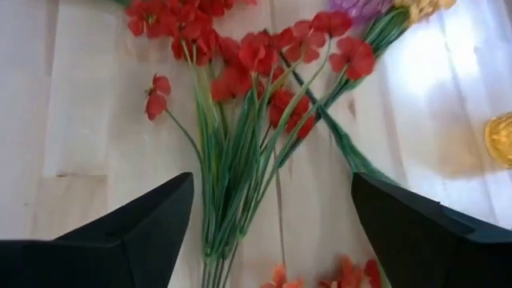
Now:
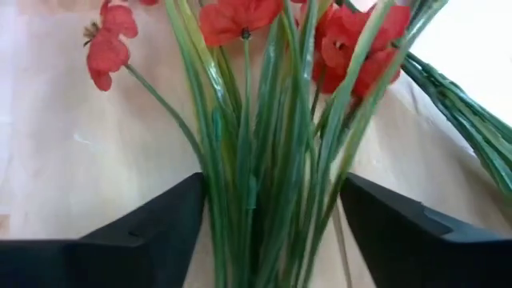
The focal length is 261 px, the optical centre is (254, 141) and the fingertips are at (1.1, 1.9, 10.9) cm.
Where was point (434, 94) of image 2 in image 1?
[336, 137]
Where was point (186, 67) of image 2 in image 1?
[199, 111]
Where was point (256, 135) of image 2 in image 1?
[232, 149]
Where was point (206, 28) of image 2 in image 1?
[213, 91]
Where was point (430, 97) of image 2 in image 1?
[335, 138]
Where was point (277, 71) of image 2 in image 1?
[247, 117]
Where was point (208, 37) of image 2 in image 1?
[214, 96]
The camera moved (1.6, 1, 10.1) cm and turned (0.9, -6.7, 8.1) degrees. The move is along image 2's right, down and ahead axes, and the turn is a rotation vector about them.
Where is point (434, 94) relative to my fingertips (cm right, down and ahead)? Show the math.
In image 1: (336, 137)
Lens distortion: small
Without the rotation = (336, 137) rotated by (-0.9, 6.7, -8.1) degrees = (370, 127)
Shift in x = 370 - 434 = -64 px
Pixels from centre = 370 - 254 = 116 px
Depth = (focal length · move right - pixels from centre · move ahead) / shift = (261 · 1.6 - 116 · 10.1) / (-64) = (417.6 - 1171.6) / (-64) = -754 / (-64) = 11.8 cm
Right of the camera = (x - centre x) · depth / focal length = (434 - 254) · 11.8 / 261 = 8.1 cm
Down from the camera = (y - centre y) · depth / focal length = (94 - 141) · 11.8 / 261 = -2.1 cm
From the fingertips = (right, down, depth) - fingertips = (8.1, -2.1, 11.8) - (1.1, 1.9, 10.9) = (7.0, -4.0, 0.9) cm
Would closing now pinch that exact spot? no
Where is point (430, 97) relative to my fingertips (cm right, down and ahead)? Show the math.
In image 1: (335, 138)
Lens distortion: small
Without the rotation = (335, 138) rotated by (-0.9, 6.7, -8.1) degrees = (369, 128)
Shift in x = 369 - 430 = -61 px
Pixels from centre = 369 - 254 = 115 px
Depth = (focal length · move right - pixels from centre · move ahead) / shift = (261 · 1.6 - 115 · 10.1) / (-61) = (417.6 - 1161.5) / (-61) = -743.9 / (-61) = 12.2 cm
Right of the camera = (x - centre x) · depth / focal length = (430 - 254) · 12.2 / 261 = 8.2 cm
Down from the camera = (y - centre y) · depth / focal length = (97 - 141) · 12.2 / 261 = -2.1 cm
From the fingertips = (right, down, depth) - fingertips = (8.2, -2.1, 12.2) - (1.1, 1.9, 10.9) = (7.1, -4.0, 1.3) cm
Would closing now pinch that exact spot? no
